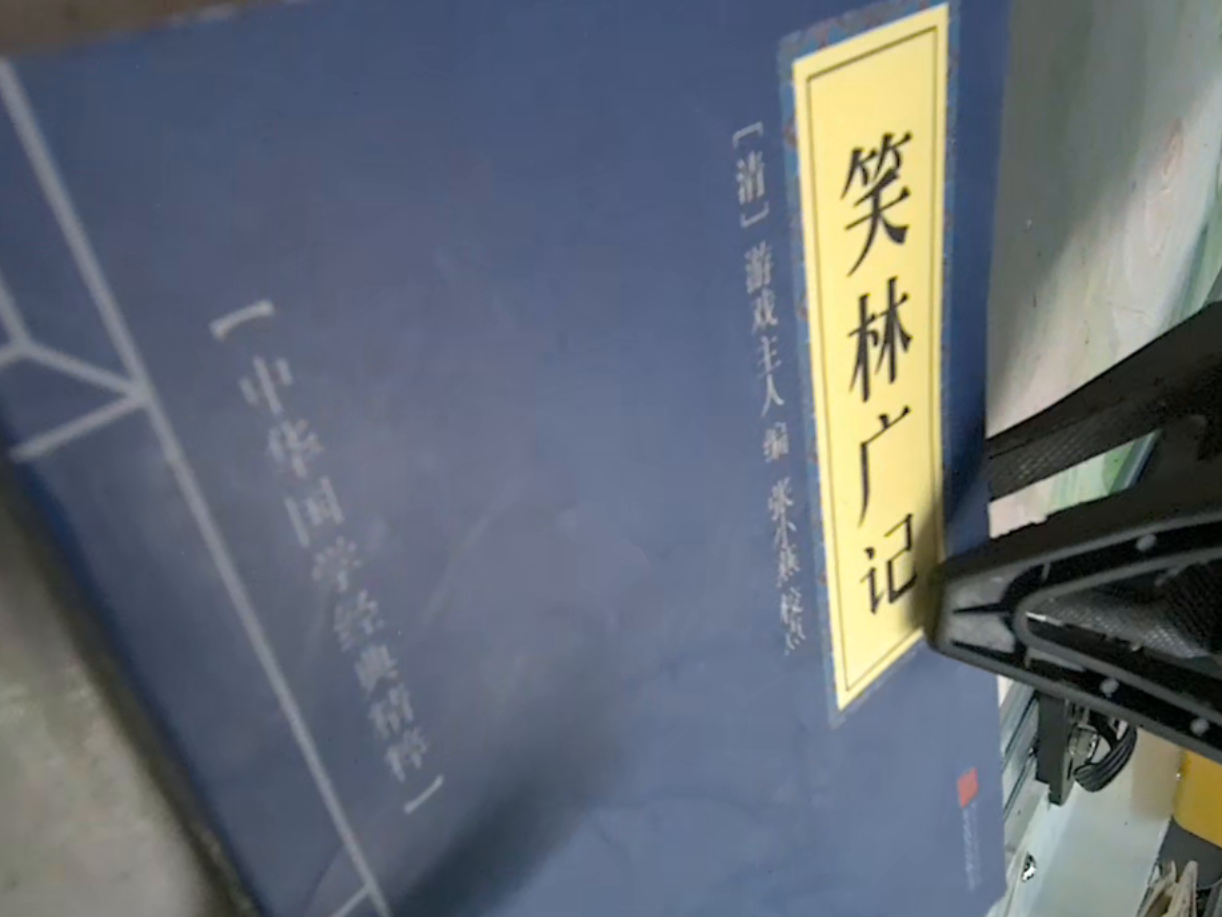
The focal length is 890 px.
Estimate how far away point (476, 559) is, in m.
0.09
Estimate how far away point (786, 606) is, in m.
0.12
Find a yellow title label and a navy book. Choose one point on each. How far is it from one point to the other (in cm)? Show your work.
Yellow title label: at (874, 84), depth ~ 10.6 cm
Navy book: at (447, 295), depth ~ 7.8 cm
Gap in the image plane ~ 5.5 cm
Depth gap = 10.6 - 7.8 = 2.8 cm
Total distance = sqrt(gap in the image plane**2 + depth gap**2) = sqrt(5.5**2 + 2.8**2) = 6.2 cm
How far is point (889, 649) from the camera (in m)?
0.14
